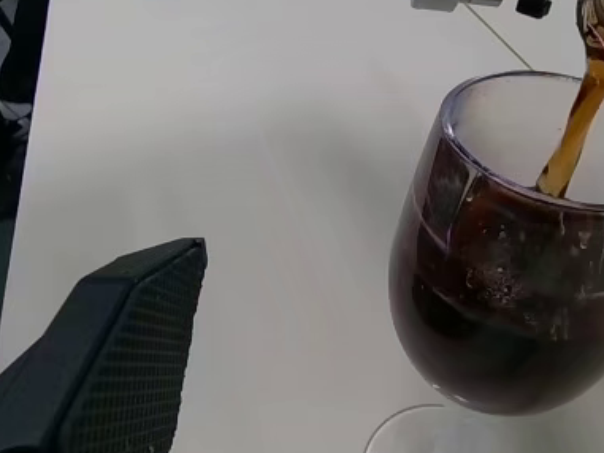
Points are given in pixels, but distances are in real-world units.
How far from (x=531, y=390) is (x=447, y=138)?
0.08m

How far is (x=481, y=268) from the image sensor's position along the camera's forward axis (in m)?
0.16

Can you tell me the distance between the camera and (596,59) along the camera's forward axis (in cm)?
15.6

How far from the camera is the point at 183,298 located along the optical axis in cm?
9.4

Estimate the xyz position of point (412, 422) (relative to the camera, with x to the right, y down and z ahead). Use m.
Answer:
(0.052, 0.092, 0.292)

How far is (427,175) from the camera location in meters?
0.17

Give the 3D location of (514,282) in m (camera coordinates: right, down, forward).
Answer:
(0.055, 0.015, 0.158)

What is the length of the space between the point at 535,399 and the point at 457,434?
0.12 meters

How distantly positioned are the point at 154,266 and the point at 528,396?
13.3 cm

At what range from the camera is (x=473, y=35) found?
0.58 meters

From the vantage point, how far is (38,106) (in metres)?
0.49

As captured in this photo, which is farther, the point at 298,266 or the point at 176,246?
the point at 298,266

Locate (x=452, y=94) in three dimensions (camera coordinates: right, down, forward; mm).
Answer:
(42, -37, 169)

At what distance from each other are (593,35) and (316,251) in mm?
237

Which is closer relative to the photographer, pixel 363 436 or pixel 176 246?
pixel 176 246

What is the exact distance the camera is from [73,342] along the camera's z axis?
0.225 feet

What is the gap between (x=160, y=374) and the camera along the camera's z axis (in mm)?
83

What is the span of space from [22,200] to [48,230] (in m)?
0.04

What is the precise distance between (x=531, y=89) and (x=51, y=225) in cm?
30.8

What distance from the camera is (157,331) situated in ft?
0.27
